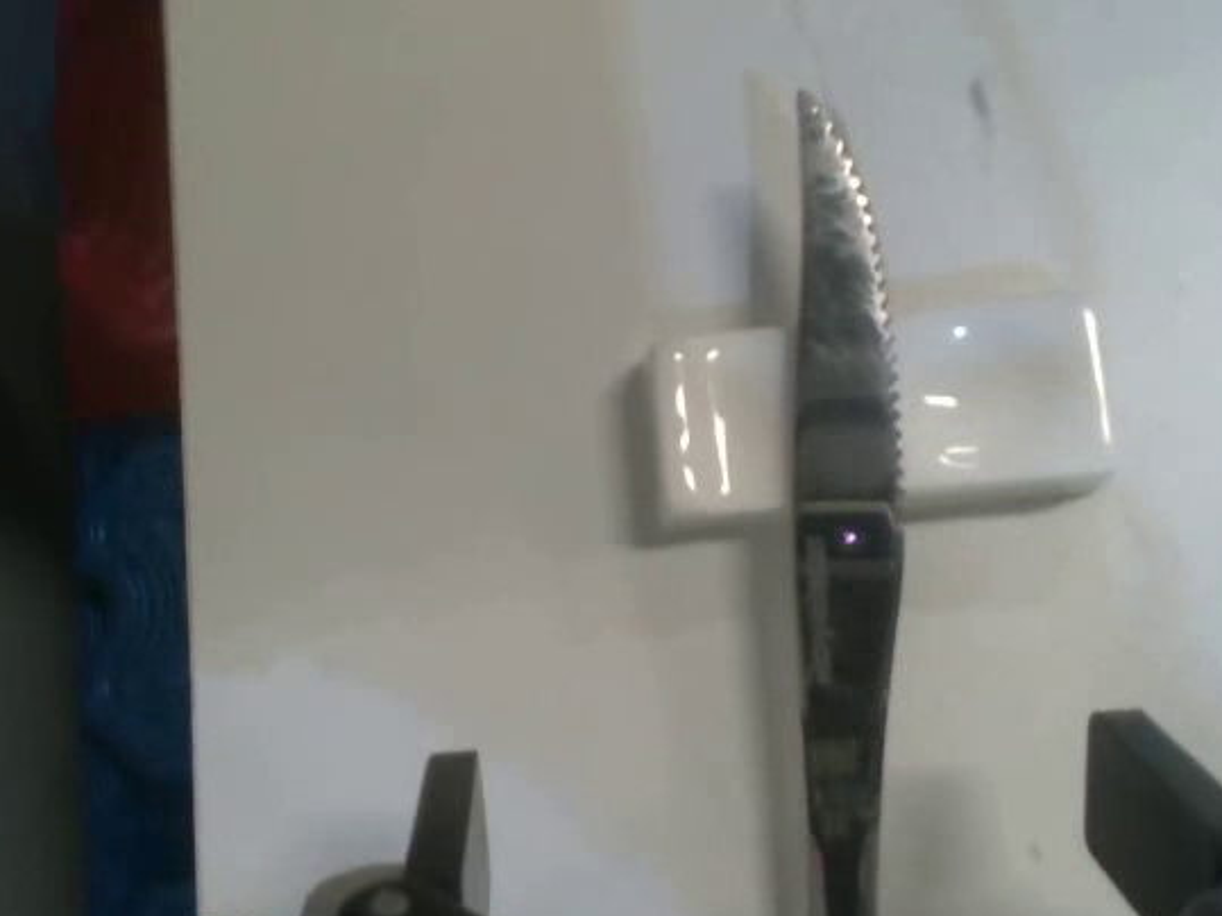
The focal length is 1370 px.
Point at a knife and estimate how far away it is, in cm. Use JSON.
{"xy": [846, 402], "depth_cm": 21.9}
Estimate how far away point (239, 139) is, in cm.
25.4
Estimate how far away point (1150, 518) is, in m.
0.229
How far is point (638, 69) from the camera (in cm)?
24.6
